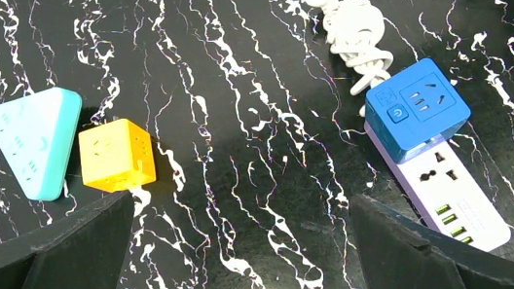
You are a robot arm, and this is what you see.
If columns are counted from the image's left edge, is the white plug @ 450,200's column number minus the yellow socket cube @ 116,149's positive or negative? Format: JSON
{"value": "positive"}

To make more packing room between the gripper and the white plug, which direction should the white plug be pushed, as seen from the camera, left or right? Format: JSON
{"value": "right"}

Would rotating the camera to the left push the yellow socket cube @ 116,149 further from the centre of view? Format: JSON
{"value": "no"}

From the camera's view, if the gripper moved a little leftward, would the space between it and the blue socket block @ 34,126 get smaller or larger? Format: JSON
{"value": "smaller"}

